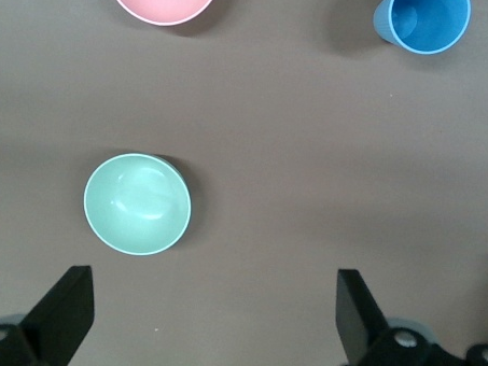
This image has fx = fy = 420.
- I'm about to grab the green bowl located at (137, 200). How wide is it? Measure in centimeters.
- About 13.4 centimetres, judging by the image.
